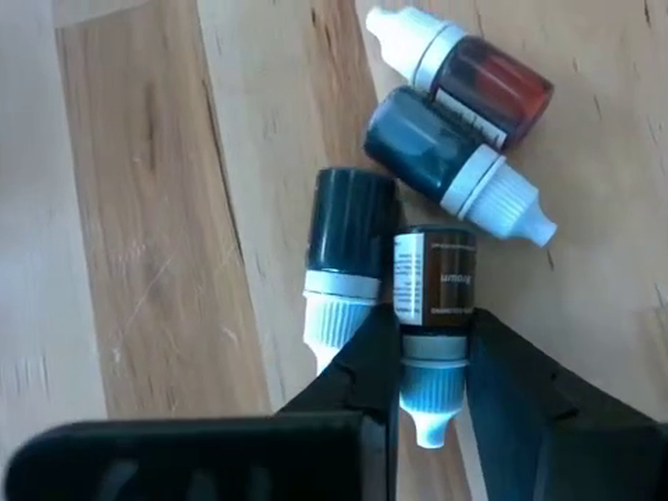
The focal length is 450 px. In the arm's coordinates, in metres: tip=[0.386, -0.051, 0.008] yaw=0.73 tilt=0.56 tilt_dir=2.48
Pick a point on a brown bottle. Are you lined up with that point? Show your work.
Brown bottle: at (434, 298)
Spot straight below the gripper: (444, 332)
Gap right in the image ≈ 0.000 m
Gap up in the image ≈ 0.006 m
Image right, in the arm's axes = (cos(yaw), sin(yaw)) = (cos(0.73), sin(0.73)) = (0.745, 0.667)
Image up, in the arm's axes = (-sin(yaw), cos(yaw)) = (-0.667, 0.745)
Move = gap right × image right + gap up × image up = 0.000 × (0.745, 0.667) + 0.006 × (-0.667, 0.745) = (-0.004, 0.004) m
New position = tip + move = (0.386, -0.051) + (-0.004, 0.004) = (0.382, -0.047) m
Distance to move = √((-0.004)² + 0.004²) = 0.006 m
Lined up (within 0.02 m)? 0.006 < 0.02, so yes
